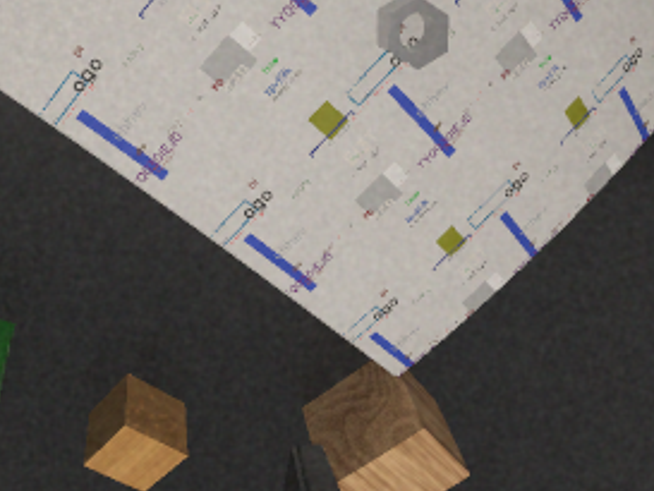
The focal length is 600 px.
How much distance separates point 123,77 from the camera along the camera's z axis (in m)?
0.135

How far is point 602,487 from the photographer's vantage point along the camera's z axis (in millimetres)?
328

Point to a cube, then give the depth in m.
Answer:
(135, 434), 0.179 m

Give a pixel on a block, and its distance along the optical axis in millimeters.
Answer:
[384,444], 191 millimeters

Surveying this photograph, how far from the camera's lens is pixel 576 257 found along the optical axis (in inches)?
8.77

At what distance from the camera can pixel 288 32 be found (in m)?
0.140

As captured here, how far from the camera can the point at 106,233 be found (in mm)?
170

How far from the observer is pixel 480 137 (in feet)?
0.551

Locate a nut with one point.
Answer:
(430,37)

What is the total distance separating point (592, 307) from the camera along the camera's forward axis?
0.240 metres

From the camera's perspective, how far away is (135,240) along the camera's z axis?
174mm

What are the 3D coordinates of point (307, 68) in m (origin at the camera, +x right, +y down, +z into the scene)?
(-0.004, -0.044, 0.146)
